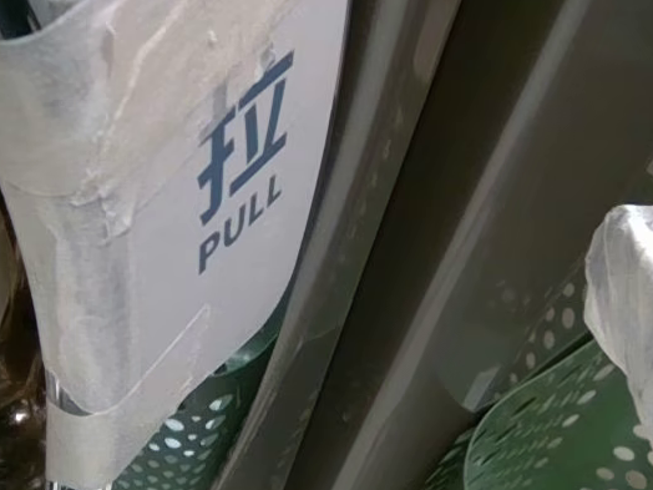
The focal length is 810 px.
- spatial distance the spot at <450, 127> to the spot at <370, 49> (centimeters): 5.1
- range to the spot at <370, 49> (centimeters): 22.3
- the spot at <454, 125> distance from lens (centimeters): 26.2
- the spot at <369, 437> to the spot at <454, 125> straight line (centimeters): 19.4
- the spot at <369, 437> depth estimate (centimeters): 40.4
- the spot at <450, 127> camera range (centimeters): 26.4
